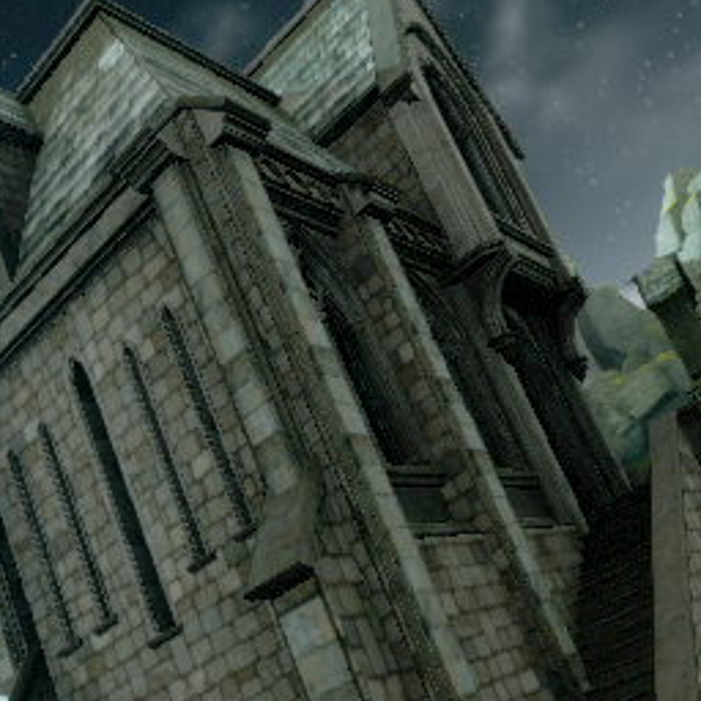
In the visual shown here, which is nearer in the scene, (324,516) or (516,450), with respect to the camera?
(324,516)

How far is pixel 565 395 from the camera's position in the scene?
20.0 meters

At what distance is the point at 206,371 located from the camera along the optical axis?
1247 cm

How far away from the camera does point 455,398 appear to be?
1404cm

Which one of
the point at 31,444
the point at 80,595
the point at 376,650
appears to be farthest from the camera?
the point at 31,444

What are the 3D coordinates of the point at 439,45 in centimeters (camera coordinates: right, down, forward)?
(220, -706, 2267)

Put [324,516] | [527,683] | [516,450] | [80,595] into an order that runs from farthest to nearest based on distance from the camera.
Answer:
[516,450] > [80,595] > [527,683] > [324,516]

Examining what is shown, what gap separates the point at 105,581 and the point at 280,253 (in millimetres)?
5710

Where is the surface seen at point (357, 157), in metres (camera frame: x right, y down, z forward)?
(0.20, -3.94, 19.87)

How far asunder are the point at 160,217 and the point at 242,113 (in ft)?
5.86

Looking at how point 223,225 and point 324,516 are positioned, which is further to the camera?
point 223,225

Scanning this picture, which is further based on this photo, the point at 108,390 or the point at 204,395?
the point at 108,390

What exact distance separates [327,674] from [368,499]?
216cm

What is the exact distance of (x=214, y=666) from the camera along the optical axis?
11722 mm

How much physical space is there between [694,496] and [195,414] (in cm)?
811

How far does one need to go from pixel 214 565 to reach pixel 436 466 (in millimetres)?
3705

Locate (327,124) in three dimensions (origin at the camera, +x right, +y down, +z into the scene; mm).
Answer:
(-446, -4659, 20188)

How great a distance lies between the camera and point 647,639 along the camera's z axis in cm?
1199

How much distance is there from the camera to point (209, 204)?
12316mm

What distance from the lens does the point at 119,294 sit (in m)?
13.8

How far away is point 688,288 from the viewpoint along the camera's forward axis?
24.3 meters

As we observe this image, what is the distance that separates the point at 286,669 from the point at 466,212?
10272mm

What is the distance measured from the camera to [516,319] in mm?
20514
